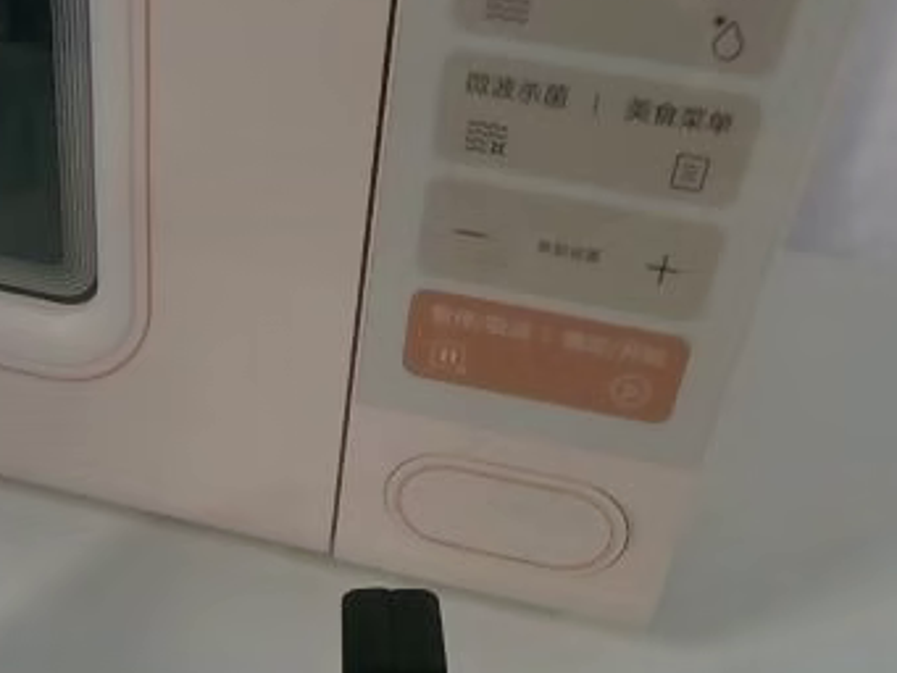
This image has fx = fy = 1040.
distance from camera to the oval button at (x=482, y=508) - 24 centimeters.
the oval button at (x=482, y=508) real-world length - 6 centimeters.
